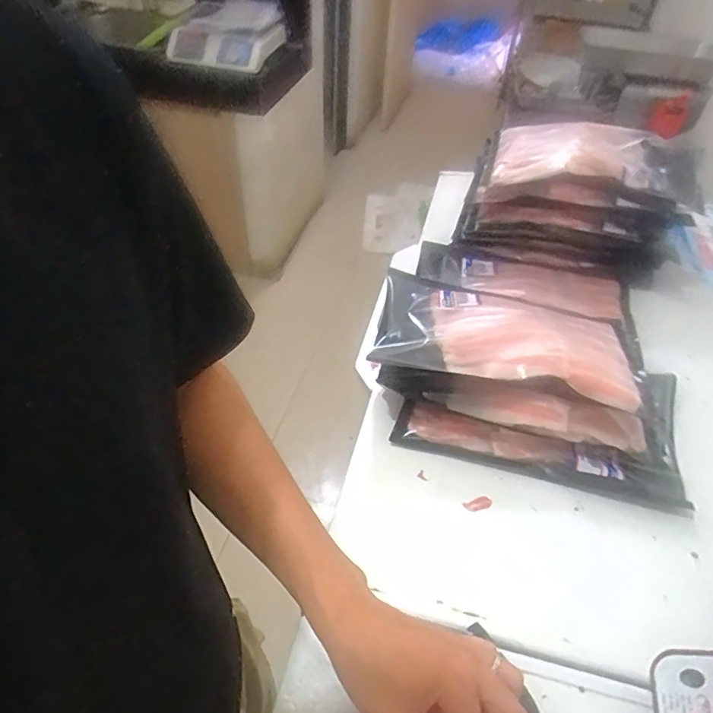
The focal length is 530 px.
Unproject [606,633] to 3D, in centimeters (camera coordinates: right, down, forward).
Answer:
(22.7, 25.1, 47.7)

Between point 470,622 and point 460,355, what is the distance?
0.259 metres

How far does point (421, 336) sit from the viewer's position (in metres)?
0.592

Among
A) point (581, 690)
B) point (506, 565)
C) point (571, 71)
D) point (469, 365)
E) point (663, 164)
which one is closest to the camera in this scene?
point (581, 690)

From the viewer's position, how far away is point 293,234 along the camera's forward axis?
2483 millimetres

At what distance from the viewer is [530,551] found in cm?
50.8

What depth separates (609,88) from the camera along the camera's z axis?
1544mm

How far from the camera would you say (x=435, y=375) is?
561 mm

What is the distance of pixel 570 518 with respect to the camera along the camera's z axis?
520mm

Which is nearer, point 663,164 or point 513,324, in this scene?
point 513,324

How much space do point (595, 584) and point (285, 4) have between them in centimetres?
208.2

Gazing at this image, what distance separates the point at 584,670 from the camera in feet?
1.379

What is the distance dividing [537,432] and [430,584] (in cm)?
18.7

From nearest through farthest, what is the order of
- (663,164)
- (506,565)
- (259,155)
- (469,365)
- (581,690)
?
(581,690) < (506,565) < (469,365) < (663,164) < (259,155)

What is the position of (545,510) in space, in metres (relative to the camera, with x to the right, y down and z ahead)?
(0.188, 0.153, 0.523)

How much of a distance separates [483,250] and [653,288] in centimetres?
24.9

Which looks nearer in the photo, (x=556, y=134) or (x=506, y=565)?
(x=506, y=565)

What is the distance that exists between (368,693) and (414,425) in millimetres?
282

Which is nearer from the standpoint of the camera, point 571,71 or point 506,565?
point 506,565

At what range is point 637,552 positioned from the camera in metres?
0.503

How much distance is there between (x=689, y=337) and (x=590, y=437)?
25.8 centimetres

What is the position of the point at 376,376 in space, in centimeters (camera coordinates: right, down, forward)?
(2.4, 2.4, 61.7)

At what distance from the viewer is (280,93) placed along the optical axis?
72.51 inches
